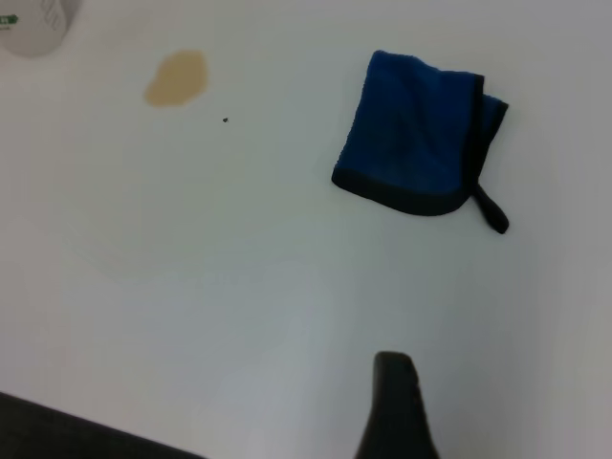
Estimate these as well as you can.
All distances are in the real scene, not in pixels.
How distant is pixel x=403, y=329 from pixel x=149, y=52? Around 30.8 centimetres, point to point.
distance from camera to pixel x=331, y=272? Around 43.2 centimetres.
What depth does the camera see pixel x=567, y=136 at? Estimated at 46.3 centimetres.
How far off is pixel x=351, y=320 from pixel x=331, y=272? Roughly 3.9 centimetres in a straight line.
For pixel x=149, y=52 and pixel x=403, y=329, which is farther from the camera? Pixel x=149, y=52 is further.
